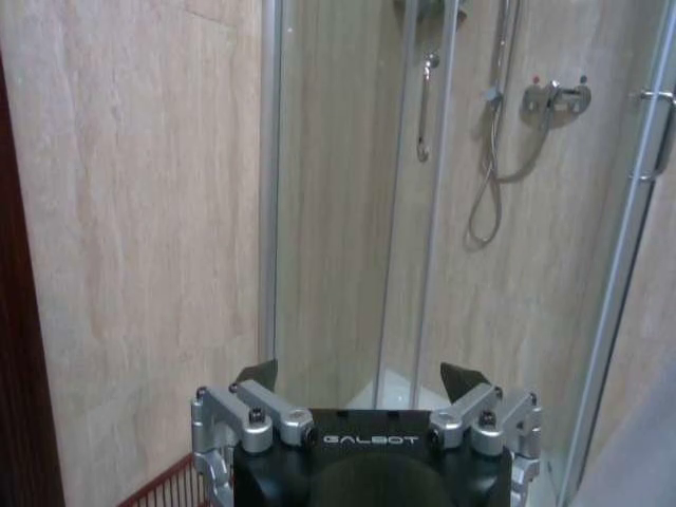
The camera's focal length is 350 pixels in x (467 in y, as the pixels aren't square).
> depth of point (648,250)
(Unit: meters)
Estimated at 1.035 m.
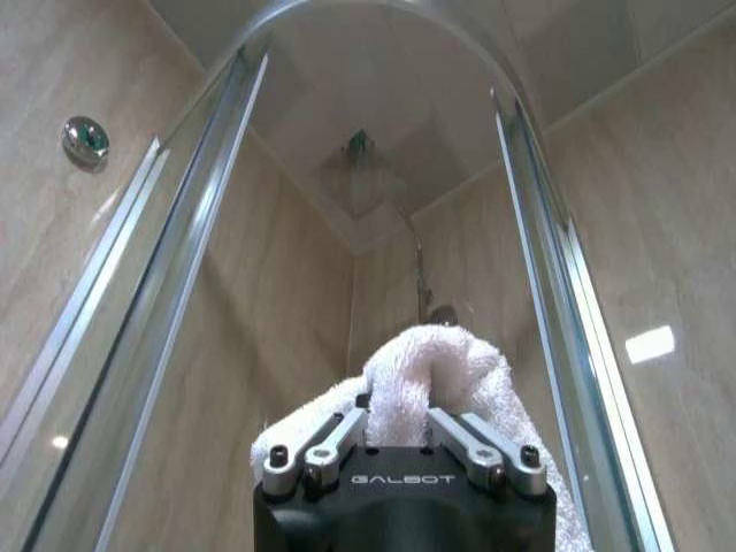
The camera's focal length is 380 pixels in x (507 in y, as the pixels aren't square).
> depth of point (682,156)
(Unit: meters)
Estimated at 0.904 m.
